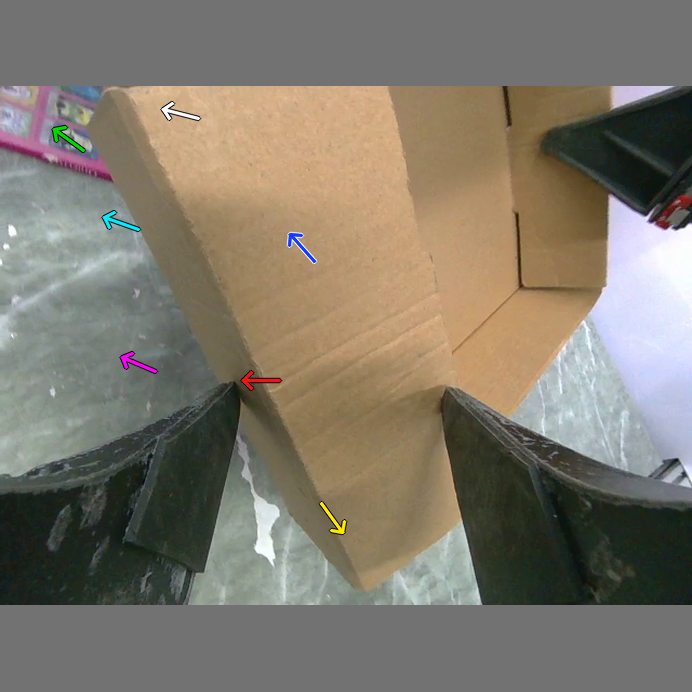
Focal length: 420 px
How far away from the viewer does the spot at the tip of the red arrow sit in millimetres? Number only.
131
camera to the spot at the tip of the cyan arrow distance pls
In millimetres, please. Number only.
270
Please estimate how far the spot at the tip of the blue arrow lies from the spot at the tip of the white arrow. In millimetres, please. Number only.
37
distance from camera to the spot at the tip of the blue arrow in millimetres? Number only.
107
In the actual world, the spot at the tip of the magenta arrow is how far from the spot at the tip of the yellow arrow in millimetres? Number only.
174
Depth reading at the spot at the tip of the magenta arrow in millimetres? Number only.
244
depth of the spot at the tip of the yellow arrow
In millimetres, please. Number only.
139
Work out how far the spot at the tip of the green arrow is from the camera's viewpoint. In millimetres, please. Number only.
268
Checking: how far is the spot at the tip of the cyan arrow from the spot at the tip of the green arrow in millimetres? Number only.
63
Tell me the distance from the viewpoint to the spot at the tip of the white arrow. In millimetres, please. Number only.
86
